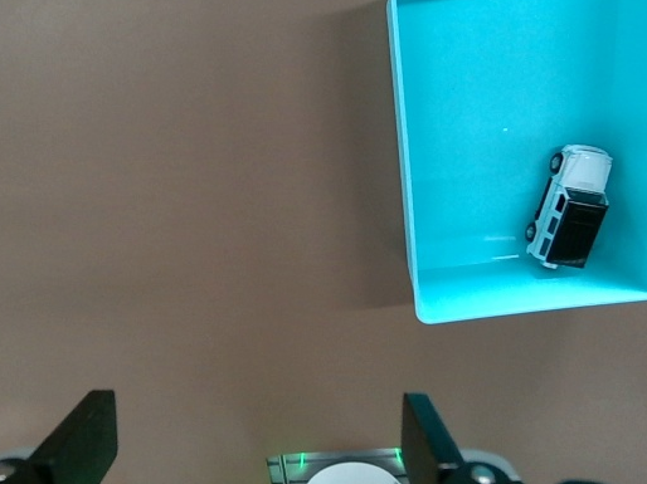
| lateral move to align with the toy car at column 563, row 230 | right: 28.6 cm |
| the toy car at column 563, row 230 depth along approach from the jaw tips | 33.1 cm |
